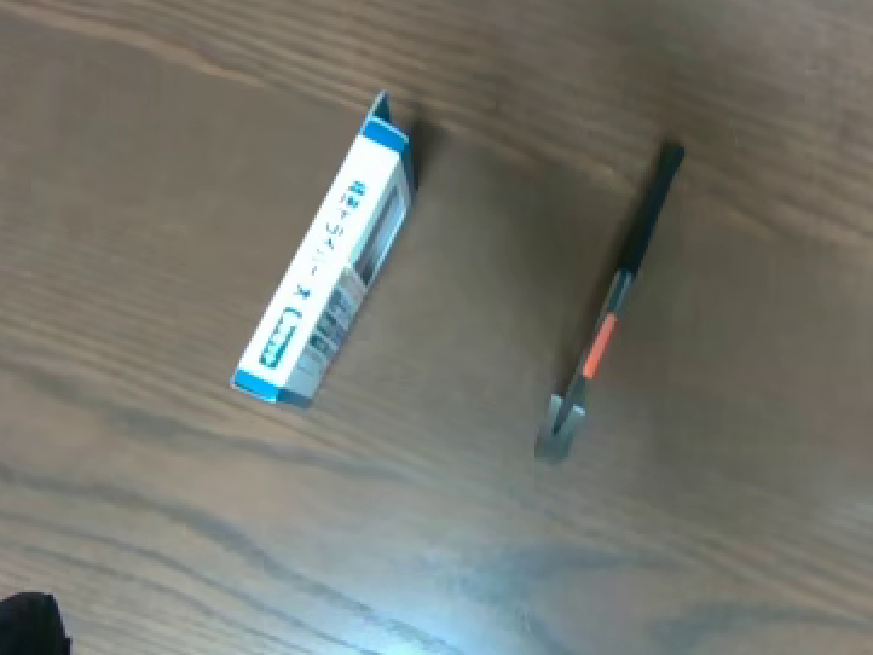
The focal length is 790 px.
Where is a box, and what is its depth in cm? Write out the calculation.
Position in the image: (347, 242)
Edge pixels: (265, 400), (404, 134)
Apparent size = √((404 − 265)² + (400 − 134)²) = 300 px
Actual size ≈ 13.3 cm
Depth = focal length × actual size / apparent size = 790 × 13.3 / 300 = 35.0 cm
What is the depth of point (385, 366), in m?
0.414
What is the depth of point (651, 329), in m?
0.416
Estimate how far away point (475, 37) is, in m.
0.446
